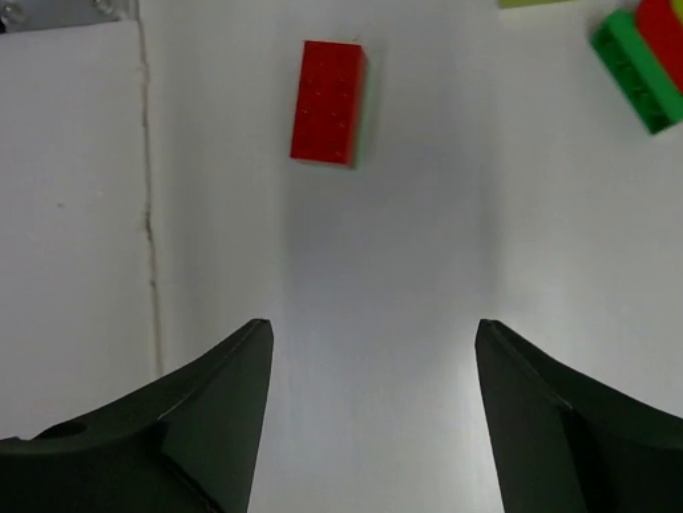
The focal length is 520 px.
1. How far is the white table at (387, 237) from me, looking through this camera in centimetres?
30.3 cm
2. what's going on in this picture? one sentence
a gripper with two dark fingers is over a white surface, with a red toy brick ahead of it and some green, red and yellowish pieces at the top right.
3. How far is pixel (376, 399) located from the white table at (387, 237) in centimetres?
9.6 cm
4. Which is farther out, pixel (169, 310) or the loose red brick at (328, 101)?
pixel (169, 310)
5. camera to pixel (172, 182) distance pls
(in centimetres)
33.0 cm
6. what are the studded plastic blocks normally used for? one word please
building
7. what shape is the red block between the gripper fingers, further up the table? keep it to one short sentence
it's rectangular.
